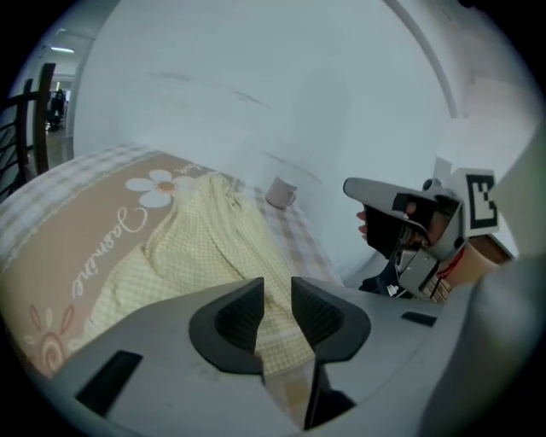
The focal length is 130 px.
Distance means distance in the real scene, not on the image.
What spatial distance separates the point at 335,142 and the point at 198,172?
0.529 meters

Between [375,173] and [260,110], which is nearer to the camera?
[260,110]

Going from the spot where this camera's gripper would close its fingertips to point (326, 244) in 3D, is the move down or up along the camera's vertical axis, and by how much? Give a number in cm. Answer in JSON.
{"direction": "down", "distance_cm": 12.0}

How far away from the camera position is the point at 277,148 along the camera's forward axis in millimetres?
444

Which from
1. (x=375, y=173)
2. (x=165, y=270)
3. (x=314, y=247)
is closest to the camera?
(x=165, y=270)

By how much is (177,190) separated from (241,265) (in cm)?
23.2

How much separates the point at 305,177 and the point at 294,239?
309 millimetres

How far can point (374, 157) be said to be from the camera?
50.7 centimetres

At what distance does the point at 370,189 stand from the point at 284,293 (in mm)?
182

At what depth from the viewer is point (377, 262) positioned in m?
0.973

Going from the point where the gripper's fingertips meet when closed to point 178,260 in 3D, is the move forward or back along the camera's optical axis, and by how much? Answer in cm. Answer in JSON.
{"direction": "forward", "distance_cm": 3.0}

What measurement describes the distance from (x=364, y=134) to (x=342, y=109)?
155mm

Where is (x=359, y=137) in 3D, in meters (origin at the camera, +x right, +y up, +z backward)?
(0.367, 0.348, -0.450)

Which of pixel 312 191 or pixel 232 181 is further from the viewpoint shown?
pixel 312 191

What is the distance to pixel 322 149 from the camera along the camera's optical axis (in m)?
0.468

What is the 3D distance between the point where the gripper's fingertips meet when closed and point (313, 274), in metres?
0.171

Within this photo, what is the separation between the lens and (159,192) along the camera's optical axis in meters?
0.217

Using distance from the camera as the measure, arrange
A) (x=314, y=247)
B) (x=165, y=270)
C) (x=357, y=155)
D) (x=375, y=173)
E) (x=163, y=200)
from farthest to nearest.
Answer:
(x=375, y=173) → (x=357, y=155) → (x=314, y=247) → (x=163, y=200) → (x=165, y=270)

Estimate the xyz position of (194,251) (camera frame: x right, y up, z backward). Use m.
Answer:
(-0.116, -0.049, -0.165)

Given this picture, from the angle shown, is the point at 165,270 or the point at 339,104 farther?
the point at 339,104

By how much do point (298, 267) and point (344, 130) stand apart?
0.546 meters

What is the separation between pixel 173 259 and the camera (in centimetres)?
13.6

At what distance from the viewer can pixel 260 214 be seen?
34.1 centimetres

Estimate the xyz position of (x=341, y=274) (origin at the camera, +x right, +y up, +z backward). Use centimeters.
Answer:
(61.0, -52.8, -105.4)

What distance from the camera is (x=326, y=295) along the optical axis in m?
0.072

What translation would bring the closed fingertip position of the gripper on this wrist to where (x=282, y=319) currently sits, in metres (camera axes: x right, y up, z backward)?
(0.002, -0.081, -0.033)

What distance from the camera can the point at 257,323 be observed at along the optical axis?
0.096 meters
